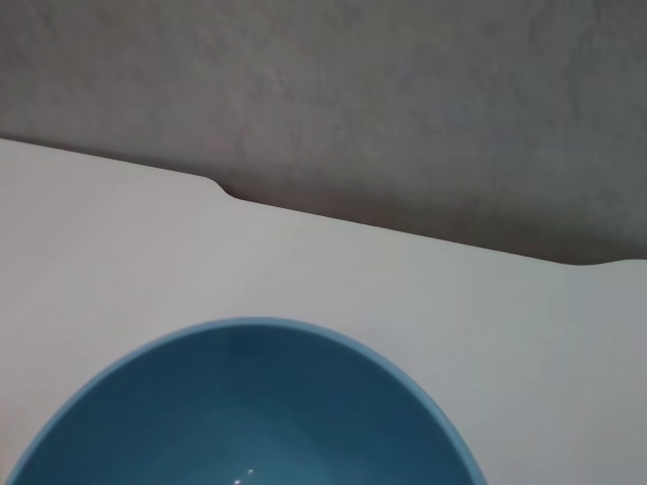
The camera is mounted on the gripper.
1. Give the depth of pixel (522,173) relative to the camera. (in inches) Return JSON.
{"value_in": 18.9}
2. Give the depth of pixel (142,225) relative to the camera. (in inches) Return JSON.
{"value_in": 23.0}
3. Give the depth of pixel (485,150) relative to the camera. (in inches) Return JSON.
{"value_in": 19.0}
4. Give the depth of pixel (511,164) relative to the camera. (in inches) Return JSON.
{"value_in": 18.9}
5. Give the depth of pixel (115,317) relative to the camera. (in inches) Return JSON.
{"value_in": 19.2}
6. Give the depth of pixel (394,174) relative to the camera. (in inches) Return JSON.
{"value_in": 21.1}
